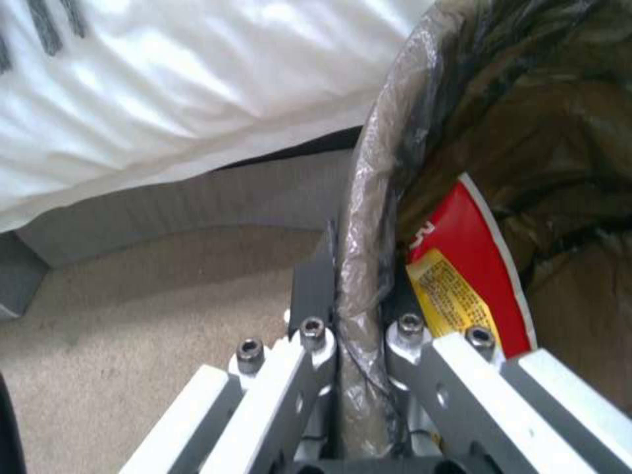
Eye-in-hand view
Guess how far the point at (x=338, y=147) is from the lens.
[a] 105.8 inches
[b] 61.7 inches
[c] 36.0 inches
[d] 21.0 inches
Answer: d
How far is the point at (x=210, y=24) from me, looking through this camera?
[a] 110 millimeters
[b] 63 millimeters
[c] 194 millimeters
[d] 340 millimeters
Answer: d
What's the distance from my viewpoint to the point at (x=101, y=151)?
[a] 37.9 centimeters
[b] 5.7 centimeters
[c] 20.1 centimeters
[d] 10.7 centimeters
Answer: a
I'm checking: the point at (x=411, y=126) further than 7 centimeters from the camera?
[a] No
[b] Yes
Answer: b
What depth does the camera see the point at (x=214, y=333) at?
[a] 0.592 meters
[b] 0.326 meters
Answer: a
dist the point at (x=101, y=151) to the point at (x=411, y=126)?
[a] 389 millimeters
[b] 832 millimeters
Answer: a
